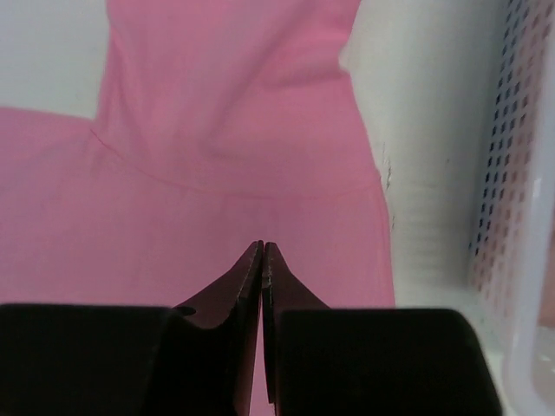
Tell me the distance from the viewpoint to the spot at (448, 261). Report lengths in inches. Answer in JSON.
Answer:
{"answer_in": 10.5}
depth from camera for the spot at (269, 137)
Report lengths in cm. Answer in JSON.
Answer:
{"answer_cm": 25.4}
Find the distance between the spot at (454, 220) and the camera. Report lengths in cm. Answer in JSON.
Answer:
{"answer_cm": 26.3}
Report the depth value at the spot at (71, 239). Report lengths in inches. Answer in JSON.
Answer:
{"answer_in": 10.2}
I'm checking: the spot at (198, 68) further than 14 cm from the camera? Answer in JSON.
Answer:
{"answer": true}
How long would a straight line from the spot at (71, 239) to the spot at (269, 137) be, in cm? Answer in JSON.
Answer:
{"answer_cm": 17.1}
